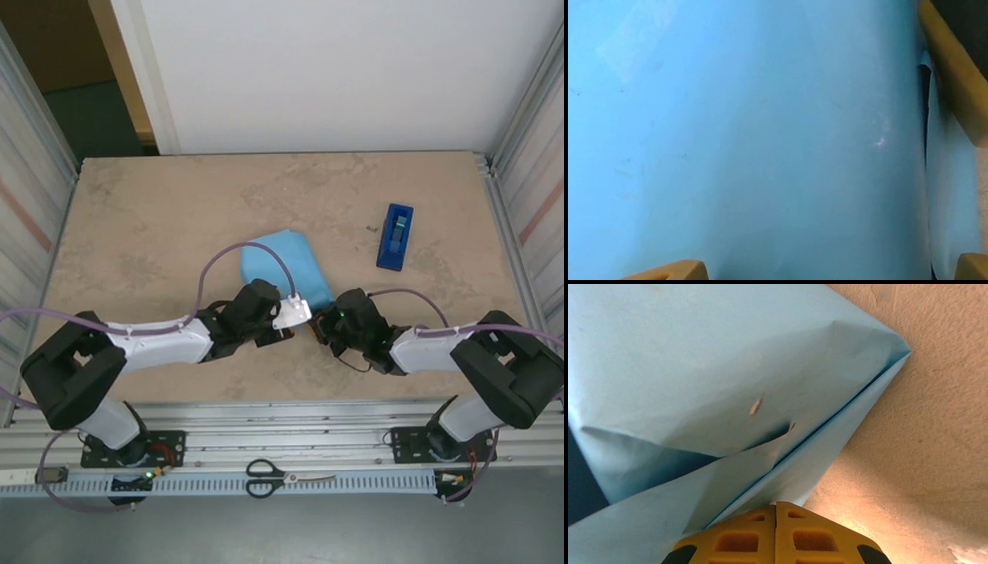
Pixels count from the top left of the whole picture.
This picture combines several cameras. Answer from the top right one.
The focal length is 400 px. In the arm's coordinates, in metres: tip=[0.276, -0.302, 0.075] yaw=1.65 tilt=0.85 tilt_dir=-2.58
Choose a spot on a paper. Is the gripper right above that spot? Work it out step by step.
Paper: at (789, 141)
Spot straight below the gripper: (828, 273)
Error right in the image ≈ -0.004 m
Error up in the image ≈ 0.030 m
Image right, in the arm's axes = (cos(yaw), sin(yaw)) = (cos(1.65), sin(1.65)) = (-0.079, 0.997)
Image up, in the arm's axes = (-sin(yaw), cos(yaw)) = (-0.997, -0.079)
Move = error right * image right + error up * image up = -0.004 * (-0.079, 0.997) + 0.030 * (-0.997, -0.079) = (-0.030, -0.006) m
Target = tip + move = (0.276, -0.302) + (-0.030, -0.006) = (0.246, -0.308) m
Distance to move = sqrt((-0.030)^2 + (-0.006)^2) = 0.031 m
Lined up (within 0.02 m)? 0.031 >= 0.02, so no
